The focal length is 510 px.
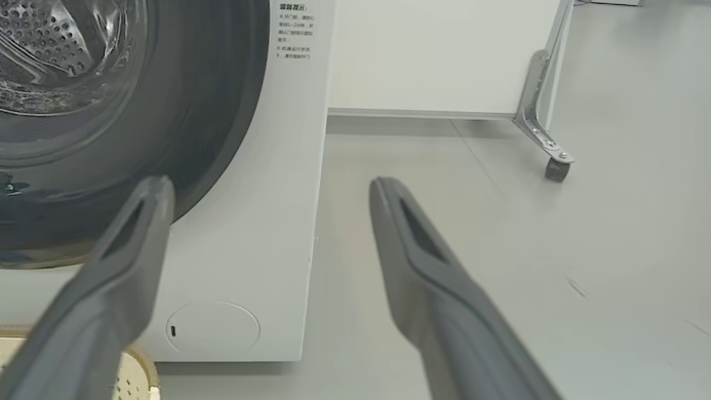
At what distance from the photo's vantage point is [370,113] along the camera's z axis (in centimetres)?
115.2

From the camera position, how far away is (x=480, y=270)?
2.851ft

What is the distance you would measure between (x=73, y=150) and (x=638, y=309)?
32.56 inches

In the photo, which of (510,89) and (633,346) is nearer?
(633,346)

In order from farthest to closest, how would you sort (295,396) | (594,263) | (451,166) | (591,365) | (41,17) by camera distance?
(451,166)
(594,263)
(591,365)
(295,396)
(41,17)

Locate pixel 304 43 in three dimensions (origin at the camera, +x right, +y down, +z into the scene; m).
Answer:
(-0.041, -0.125, 0.395)

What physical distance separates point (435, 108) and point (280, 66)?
0.813 m

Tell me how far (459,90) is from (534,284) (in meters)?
0.477

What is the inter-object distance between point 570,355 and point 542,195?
1.350 feet

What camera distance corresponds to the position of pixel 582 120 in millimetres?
1439

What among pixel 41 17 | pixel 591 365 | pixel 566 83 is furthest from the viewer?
pixel 566 83

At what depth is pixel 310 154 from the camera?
0.452 m

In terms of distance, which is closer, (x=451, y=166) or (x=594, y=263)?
(x=594, y=263)

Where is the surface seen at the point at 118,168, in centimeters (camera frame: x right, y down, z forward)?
(-19.7, -2.7, 39.0)

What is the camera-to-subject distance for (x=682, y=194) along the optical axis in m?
1.173

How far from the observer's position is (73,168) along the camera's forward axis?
39.4 centimetres

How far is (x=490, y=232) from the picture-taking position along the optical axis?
0.962 metres

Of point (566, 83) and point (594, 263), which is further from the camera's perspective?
point (566, 83)

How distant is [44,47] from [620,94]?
1.617 meters

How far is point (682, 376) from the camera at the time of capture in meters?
0.751

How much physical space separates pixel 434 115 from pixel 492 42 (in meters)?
0.190

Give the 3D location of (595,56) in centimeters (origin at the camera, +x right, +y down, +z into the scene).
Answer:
(81.9, -50.4, 193.4)

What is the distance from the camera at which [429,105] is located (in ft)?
3.818
